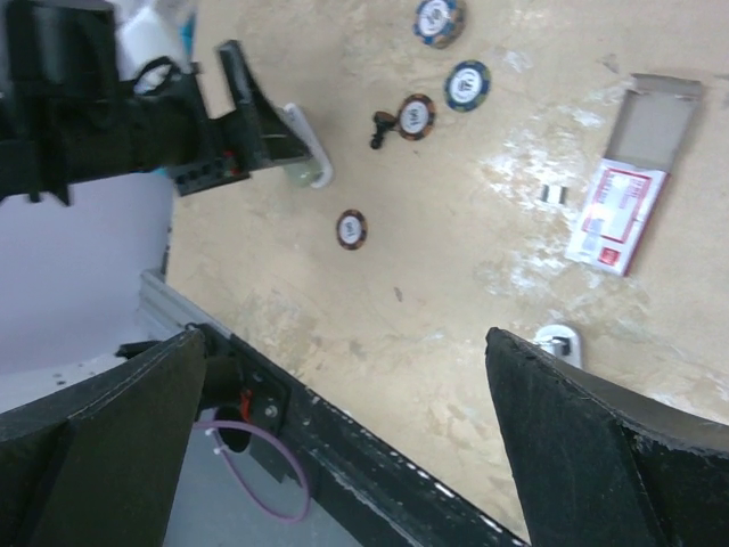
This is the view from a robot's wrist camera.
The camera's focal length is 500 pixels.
The estimated depth of pixel (131,503) from the camera is 9.6 centimeters.
Pixel (562,165) appears at a camera distance of 35.1 centimeters.
Measured from the camera, pixel (679,104) is 30.3 centimeters away.
Pixel (280,501) and pixel (562,165) sit about 47.0 centimeters from each other.
Relative to the camera, pixel (280,501) sits at a depth of 57.0 centimeters.
